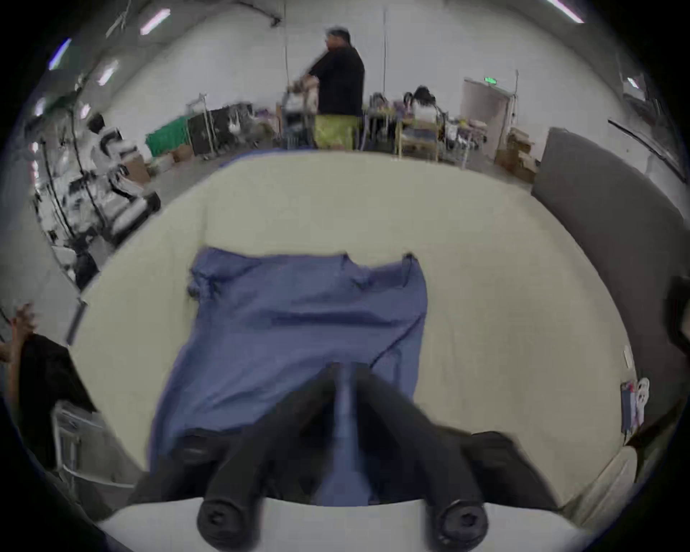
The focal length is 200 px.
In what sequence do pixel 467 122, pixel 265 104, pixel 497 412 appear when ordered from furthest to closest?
pixel 265 104 > pixel 467 122 > pixel 497 412

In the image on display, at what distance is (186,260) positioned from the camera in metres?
0.363

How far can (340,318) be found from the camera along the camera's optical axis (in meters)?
0.269

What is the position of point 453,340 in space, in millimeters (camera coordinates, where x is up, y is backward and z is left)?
(-93, -261, -156)

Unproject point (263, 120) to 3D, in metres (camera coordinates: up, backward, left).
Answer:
(3.010, -2.970, 1.576)

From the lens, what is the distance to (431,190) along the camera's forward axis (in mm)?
609

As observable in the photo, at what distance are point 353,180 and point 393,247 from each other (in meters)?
0.359

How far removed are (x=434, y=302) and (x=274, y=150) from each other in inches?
148.81

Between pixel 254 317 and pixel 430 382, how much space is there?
249 mm

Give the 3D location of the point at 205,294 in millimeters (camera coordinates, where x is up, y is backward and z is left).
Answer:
(-29, -285, 229)

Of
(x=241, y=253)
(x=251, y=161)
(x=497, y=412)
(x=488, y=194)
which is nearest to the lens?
(x=497, y=412)

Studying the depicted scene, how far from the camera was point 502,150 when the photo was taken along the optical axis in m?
3.615

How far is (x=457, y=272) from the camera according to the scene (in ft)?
1.160

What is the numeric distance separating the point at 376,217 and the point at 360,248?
0.414 ft

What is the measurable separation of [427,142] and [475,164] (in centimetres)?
200.9

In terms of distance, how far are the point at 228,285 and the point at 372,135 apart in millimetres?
4390

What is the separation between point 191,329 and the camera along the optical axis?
265mm

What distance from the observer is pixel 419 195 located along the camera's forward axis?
56.8 cm

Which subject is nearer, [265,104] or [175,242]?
[175,242]

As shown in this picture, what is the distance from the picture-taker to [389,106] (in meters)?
2.447

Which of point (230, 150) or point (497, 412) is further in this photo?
point (230, 150)

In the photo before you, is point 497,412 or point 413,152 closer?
point 497,412

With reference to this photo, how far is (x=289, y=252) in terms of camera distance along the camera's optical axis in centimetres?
38.0
